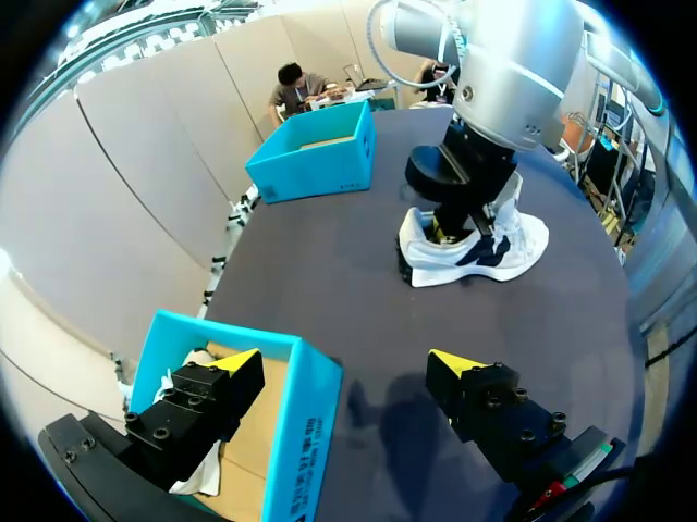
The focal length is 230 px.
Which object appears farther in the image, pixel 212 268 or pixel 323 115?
pixel 212 268

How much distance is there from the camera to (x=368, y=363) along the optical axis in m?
0.312

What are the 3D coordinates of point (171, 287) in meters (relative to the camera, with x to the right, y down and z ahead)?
(-1.102, 0.132, 1.147)

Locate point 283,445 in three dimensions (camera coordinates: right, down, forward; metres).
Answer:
(-0.056, 0.161, 0.156)

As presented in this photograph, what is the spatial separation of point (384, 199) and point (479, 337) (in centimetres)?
35.5

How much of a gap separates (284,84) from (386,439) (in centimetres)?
228.7

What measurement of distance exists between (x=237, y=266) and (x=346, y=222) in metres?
0.275

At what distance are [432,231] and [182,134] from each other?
1.941 m

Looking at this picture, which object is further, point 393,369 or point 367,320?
point 367,320

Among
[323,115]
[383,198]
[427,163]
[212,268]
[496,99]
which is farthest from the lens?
[212,268]

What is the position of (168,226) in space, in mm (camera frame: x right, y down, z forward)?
(-1150, -259, 1149)

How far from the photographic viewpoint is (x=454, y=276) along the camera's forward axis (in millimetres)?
334

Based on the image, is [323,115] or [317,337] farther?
[323,115]

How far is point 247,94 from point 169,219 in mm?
1584

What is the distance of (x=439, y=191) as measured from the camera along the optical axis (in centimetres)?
20.6

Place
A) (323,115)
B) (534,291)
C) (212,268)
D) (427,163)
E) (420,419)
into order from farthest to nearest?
(212,268) > (323,115) > (534,291) > (420,419) > (427,163)

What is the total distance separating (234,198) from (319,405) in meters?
2.230

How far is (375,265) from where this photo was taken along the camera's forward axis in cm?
40.7

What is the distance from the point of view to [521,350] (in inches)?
9.90

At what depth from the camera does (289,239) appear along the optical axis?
508 millimetres

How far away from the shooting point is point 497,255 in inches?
11.83

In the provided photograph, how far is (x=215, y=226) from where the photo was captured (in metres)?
1.677

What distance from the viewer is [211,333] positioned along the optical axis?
0.272 m
